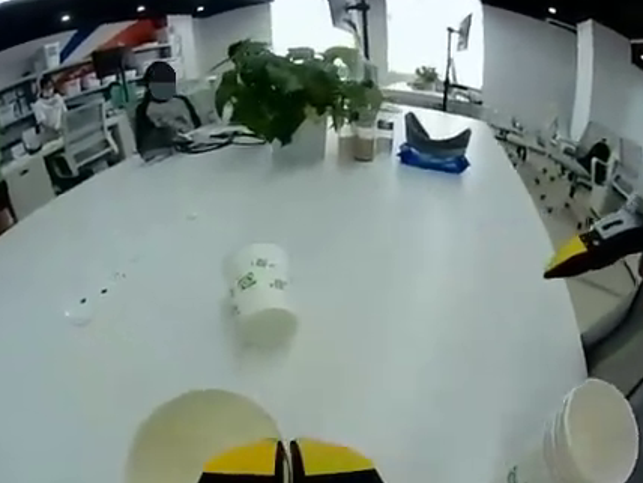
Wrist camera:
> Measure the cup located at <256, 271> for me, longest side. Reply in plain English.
around 9.6 centimeters
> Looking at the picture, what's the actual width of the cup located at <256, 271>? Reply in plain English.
Somewhere near 5.0 centimeters.
